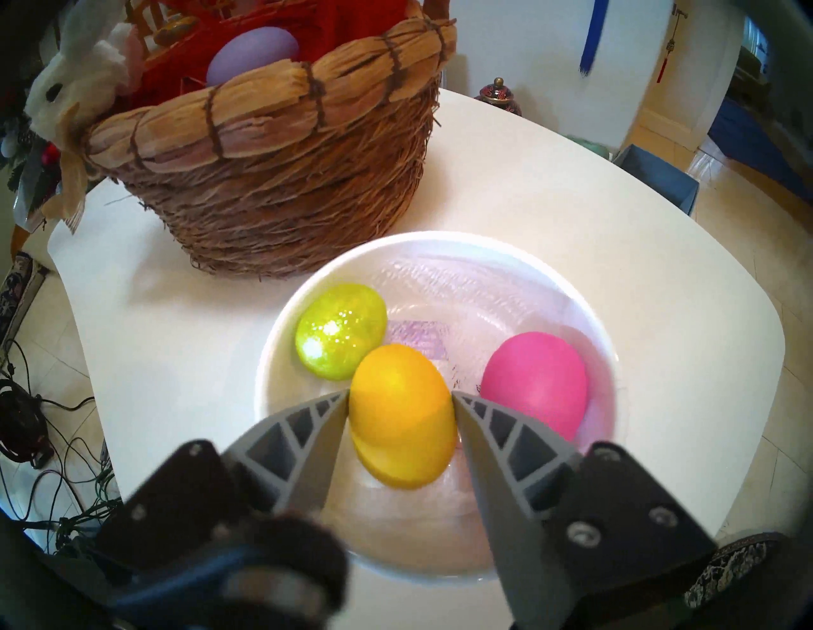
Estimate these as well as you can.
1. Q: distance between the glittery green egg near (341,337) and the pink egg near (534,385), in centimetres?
7.5cm
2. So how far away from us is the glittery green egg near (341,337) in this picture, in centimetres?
12.2cm
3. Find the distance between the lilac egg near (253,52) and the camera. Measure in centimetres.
12.8cm
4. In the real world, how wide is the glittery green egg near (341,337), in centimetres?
4.3cm
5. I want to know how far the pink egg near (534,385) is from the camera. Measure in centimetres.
10.9cm
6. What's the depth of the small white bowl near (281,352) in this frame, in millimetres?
122mm
